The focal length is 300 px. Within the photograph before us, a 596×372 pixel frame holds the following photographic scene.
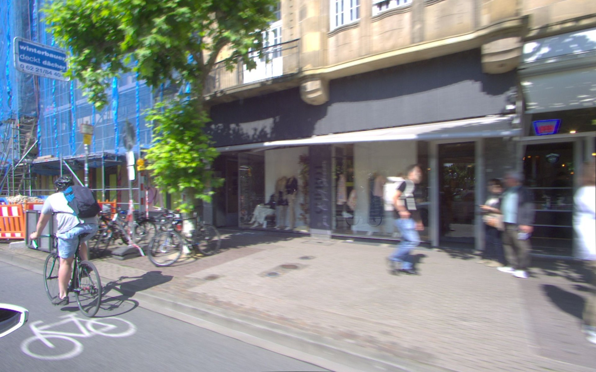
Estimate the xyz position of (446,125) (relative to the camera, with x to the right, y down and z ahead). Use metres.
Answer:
(3.16, -1.36, 6.50)

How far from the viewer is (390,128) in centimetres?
745

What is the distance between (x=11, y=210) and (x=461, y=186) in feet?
51.4

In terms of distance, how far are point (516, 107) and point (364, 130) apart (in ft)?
10.4

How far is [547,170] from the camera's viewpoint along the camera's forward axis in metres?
16.0

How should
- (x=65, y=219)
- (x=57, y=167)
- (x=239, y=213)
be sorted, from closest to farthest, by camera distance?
(x=65, y=219) < (x=239, y=213) < (x=57, y=167)

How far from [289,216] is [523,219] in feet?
19.4

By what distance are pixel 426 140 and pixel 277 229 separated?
5.31 metres

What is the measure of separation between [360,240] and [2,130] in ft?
57.1

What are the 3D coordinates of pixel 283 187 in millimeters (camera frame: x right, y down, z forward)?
(-473, -147, 9767)

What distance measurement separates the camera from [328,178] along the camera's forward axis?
833 centimetres

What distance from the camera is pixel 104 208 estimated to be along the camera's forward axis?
146 inches

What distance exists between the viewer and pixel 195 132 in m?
6.64

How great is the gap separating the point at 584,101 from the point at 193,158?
6.83 meters

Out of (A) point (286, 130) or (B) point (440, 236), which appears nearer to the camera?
(B) point (440, 236)

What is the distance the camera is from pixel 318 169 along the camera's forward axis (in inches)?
334

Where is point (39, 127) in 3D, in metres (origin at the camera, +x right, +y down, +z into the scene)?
(-13.19, -3.17, 15.55)

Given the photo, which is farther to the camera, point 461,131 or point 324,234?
point 324,234

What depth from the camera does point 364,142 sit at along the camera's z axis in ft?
19.2

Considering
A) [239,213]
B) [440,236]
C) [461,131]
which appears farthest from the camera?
[239,213]

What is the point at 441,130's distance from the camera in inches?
232

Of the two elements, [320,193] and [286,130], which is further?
[286,130]

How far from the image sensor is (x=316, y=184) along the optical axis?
854 cm
